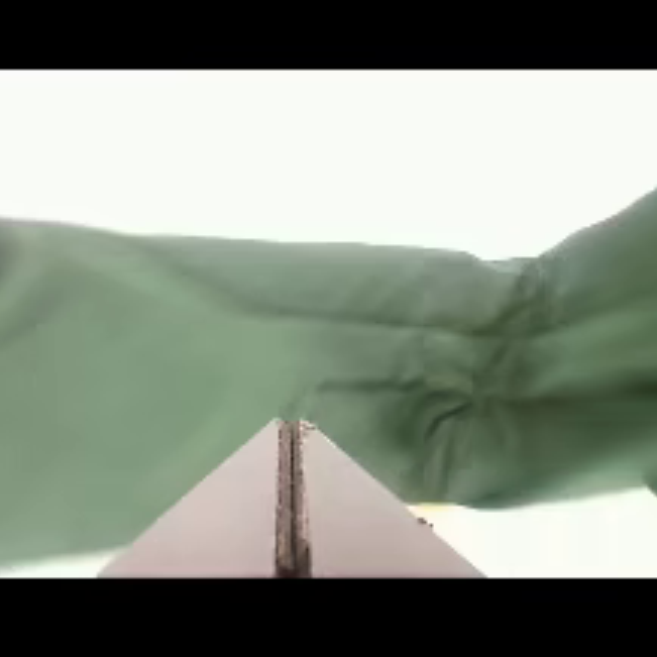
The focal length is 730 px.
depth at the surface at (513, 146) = 0.47 meters
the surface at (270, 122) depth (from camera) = 0.37 meters
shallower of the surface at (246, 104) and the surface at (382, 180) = The surface at (246, 104)
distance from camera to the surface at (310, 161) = 0.38 meters
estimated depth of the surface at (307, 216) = 0.38 meters
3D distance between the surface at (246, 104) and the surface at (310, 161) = 0.05 meters
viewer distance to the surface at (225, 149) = 0.35 meters
